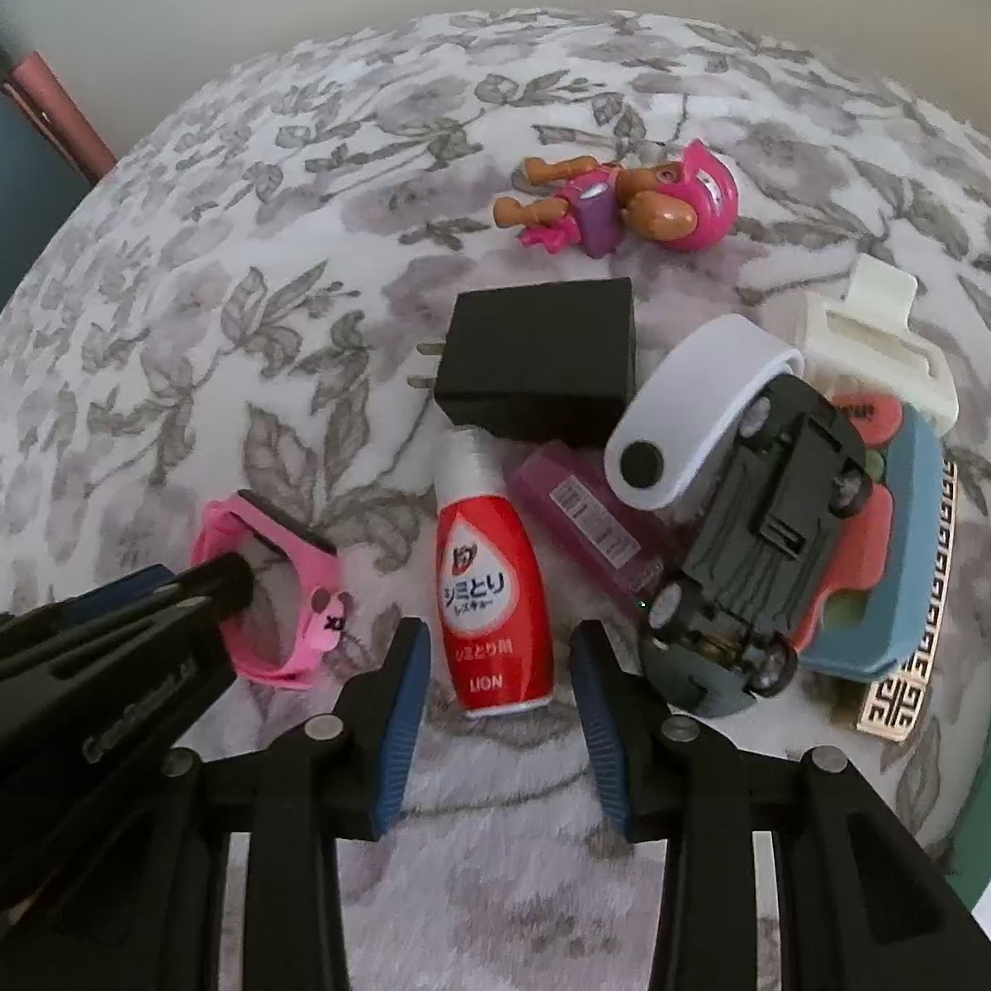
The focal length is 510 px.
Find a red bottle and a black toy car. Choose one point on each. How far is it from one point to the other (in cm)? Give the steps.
Red bottle: at (490, 586), depth ≈ 11.7 cm
Black toy car: at (714, 649), depth ≈ 9.3 cm
Gap across the image ≈ 4.7 cm
Depth gap = 11.7 - 9.3 = 2.4 cm
Distance = sqrt(gap across the image^2 + depth gap^2) = sqrt(4.7^2 + 2.4^2) = 5.3 cm
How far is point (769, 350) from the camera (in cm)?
9.4
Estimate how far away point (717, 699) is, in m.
0.093
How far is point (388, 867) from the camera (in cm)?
11.5
